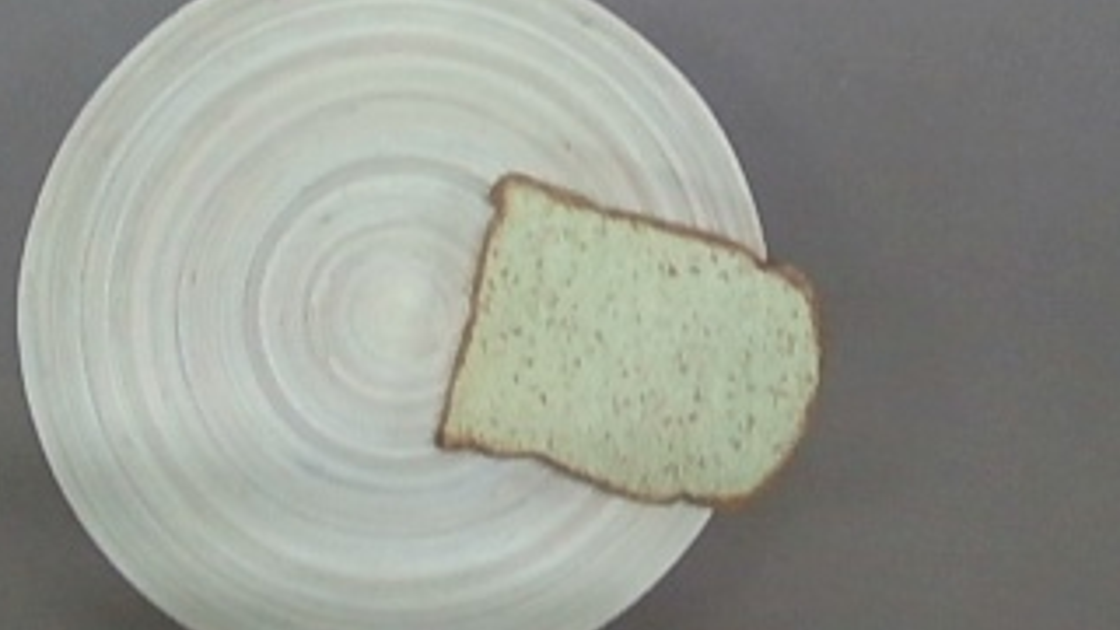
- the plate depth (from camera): 56.0cm
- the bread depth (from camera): 53.9cm
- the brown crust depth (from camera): 55.6cm
